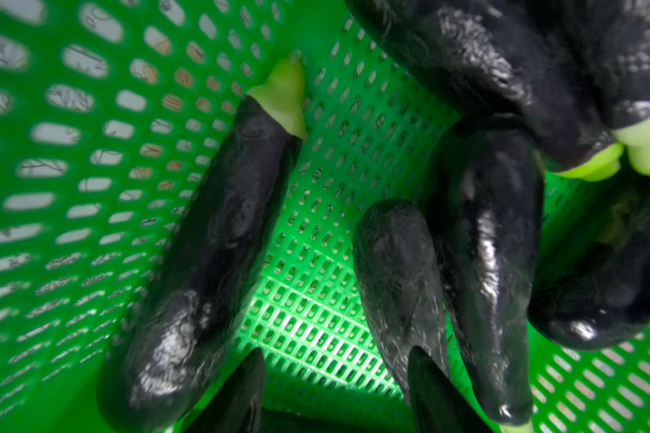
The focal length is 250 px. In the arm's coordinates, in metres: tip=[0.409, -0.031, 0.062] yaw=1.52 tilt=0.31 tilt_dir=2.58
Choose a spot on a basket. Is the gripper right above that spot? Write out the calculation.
Basket: pixel (114, 84)
Where the gripper would land: (322, 302)
Offset right in the image: about -0.053 m
Offset up in the image: about 0.086 m
Image right, in the arm's axes = (cos(yaw), sin(yaw)) = (cos(1.52), sin(1.52)) = (0.051, 0.999)
Image up, in the arm's axes = (-sin(yaw), cos(yaw)) = (-0.999, 0.051)
Move = offset right * image right + offset up * image up = -0.053 * (0.051, 0.999) + 0.086 * (-0.999, 0.051) = (-0.089, -0.049) m
Target = tip + move = (0.409, -0.031) + (-0.089, -0.049) = (0.320, -0.080) m
Length of the move = sqrt((-0.089)^2 + (-0.049)^2) = 0.102 m
Lined up (within 0.02 m)? 0.102 >= 0.02, so no
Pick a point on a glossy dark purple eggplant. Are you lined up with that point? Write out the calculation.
Glossy dark purple eggplant: pixel (472, 48)
Where the gripper would land: (322, 302)
Offset right in the image: about 0.046 m
Offset up in the image: about 0.102 m
Image right, in the arm's axes = (cos(yaw), sin(yaw)) = (cos(1.52), sin(1.52)) = (0.051, 0.999)
Image up, in the arm's axes = (-sin(yaw), cos(yaw)) = (-0.999, 0.051)
Move = offset right * image right + offset up * image up = 0.046 * (0.051, 0.999) + 0.102 * (-0.999, 0.051) = (-0.100, 0.051) m
Target = tip + move = (0.409, -0.031) + (-0.100, 0.051) = (0.309, 0.020) m
Length of the move = sqrt((-0.100)^2 + 0.051^2) = 0.112 m
Lined up (within 0.02 m)? 0.112 >= 0.02, so no
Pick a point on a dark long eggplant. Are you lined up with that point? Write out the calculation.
Dark long eggplant: pixel (484, 209)
Where the gripper would land: (322, 302)
Offset right in the image: about 0.052 m
Offset up in the image: about 0.054 m
Image right, in the arm's axes = (cos(yaw), sin(yaw)) = (cos(1.52), sin(1.52)) = (0.051, 0.999)
Image up, in the arm's axes = (-sin(yaw), cos(yaw)) = (-0.999, 0.051)
Move = offset right * image right + offset up * image up = 0.052 * (0.051, 0.999) + 0.054 * (-0.999, 0.051) = (-0.051, 0.055) m
Target = tip + move = (0.409, -0.031) + (-0.051, 0.055) = (0.358, 0.024) m
Length of the move = sqrt((-0.051)^2 + 0.055^2) = 0.075 m
Lined up (within 0.02 m)? 0.075 >= 0.02, so no
